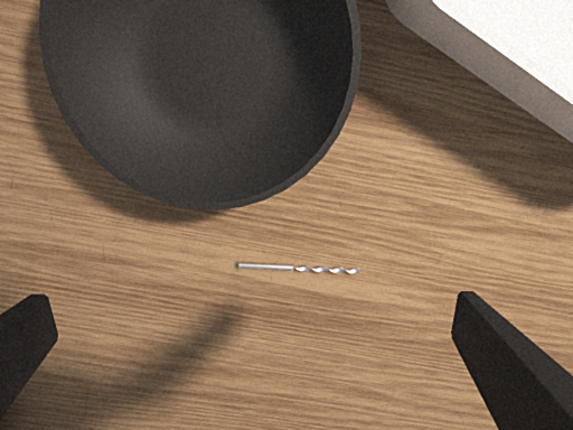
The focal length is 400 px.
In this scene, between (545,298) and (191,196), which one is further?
(545,298)

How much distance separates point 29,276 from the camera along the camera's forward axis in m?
0.20

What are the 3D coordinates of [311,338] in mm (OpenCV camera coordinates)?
(13, 65, 208)

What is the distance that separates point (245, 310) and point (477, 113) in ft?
0.47

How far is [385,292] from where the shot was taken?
200 mm

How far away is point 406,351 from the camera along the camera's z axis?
0.21 metres

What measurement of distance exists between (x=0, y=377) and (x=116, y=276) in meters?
0.11

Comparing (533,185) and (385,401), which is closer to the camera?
(533,185)

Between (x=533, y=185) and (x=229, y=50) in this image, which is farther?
(x=533, y=185)

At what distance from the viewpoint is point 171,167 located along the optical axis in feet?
0.53

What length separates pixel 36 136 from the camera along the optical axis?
174mm

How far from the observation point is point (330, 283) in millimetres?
198

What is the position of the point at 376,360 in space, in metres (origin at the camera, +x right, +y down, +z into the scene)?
(0.048, 0.077, 0.213)

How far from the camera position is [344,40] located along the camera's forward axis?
14.0cm

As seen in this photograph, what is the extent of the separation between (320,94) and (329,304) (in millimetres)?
103

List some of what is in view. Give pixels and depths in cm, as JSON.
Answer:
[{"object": "bowl", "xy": [204, 91], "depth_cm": 16.4}]

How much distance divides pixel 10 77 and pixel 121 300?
11.0cm

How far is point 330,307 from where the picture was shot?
7.96 inches
